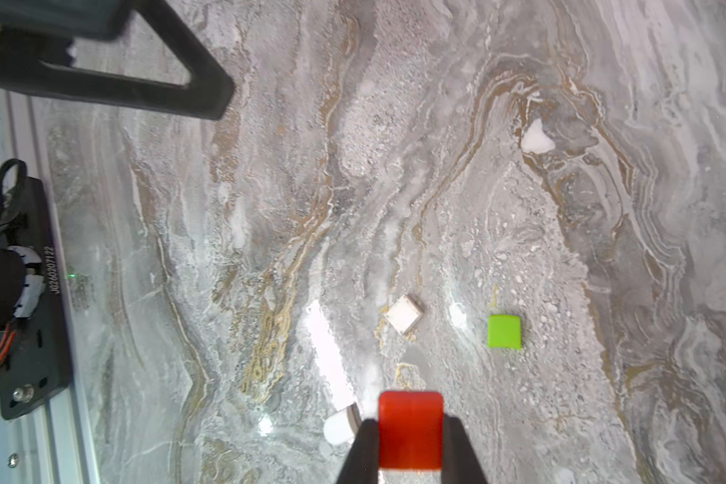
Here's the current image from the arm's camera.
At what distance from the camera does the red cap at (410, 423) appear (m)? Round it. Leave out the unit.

0.09

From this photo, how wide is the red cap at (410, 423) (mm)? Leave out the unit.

16

